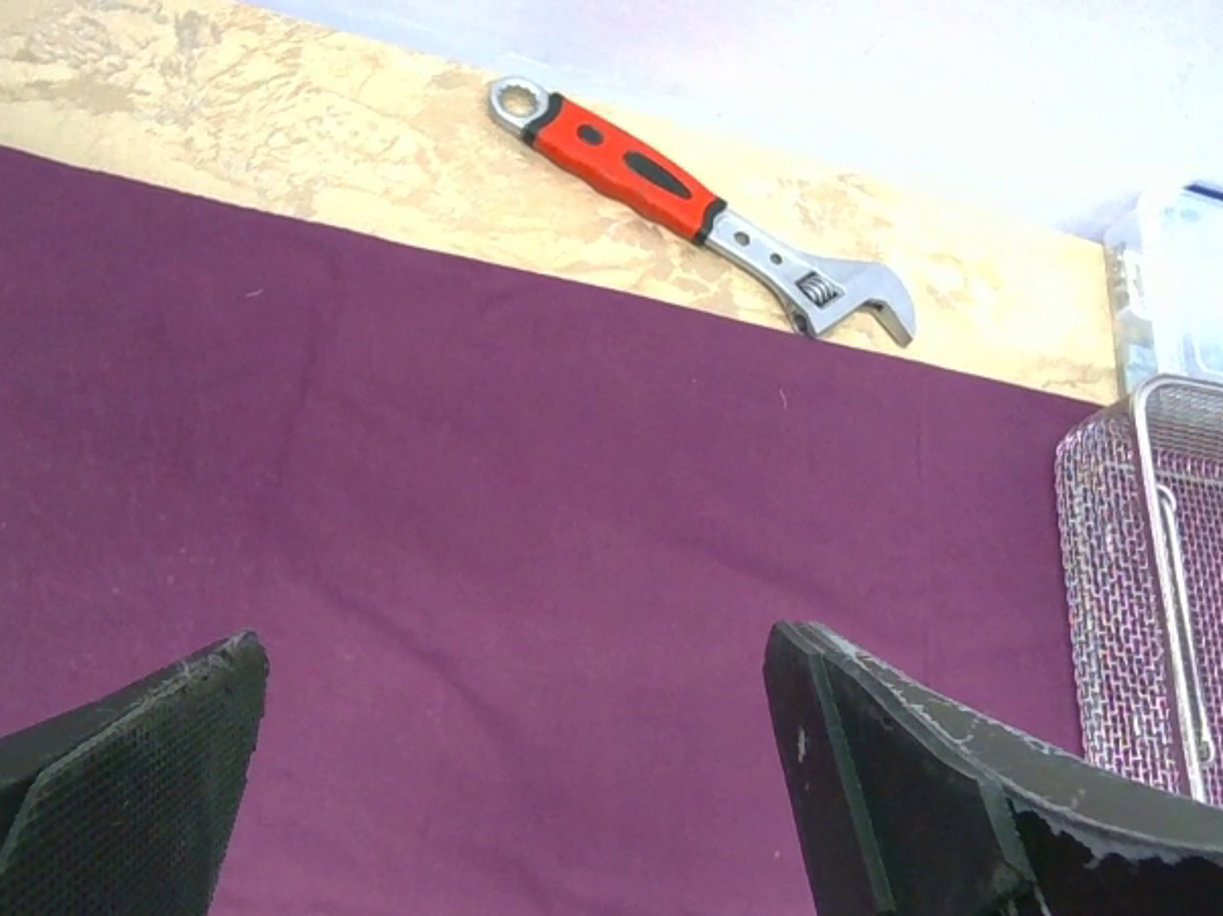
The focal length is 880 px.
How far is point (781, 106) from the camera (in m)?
0.480
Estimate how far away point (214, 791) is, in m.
0.122
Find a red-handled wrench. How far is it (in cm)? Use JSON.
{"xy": [823, 285], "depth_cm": 45.6}
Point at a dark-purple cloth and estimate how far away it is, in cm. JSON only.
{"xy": [122, 417], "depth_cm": 36.0}
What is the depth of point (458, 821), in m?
0.343
